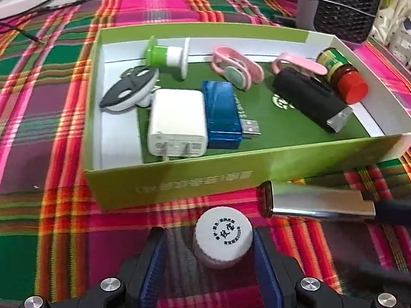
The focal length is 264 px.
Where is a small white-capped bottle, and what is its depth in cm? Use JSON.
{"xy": [223, 243], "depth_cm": 11.3}
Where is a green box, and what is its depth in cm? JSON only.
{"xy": [251, 166], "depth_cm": 12.9}
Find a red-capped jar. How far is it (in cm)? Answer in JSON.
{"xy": [343, 72], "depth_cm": 20.5}
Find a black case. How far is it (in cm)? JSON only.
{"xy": [311, 100], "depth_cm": 18.6}
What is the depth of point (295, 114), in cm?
19.5
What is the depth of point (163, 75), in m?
0.20
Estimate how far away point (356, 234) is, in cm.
14.1
